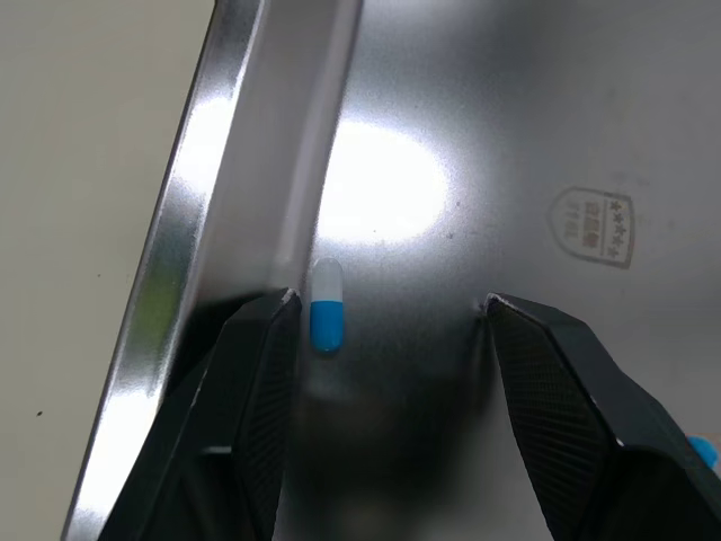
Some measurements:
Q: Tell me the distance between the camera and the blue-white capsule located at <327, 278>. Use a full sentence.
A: The distance from the camera to the blue-white capsule located at <327, 278> is 4.1 inches.
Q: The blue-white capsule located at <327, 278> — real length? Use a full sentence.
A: The longest measurement of the blue-white capsule located at <327, 278> is around 0.9 inches.
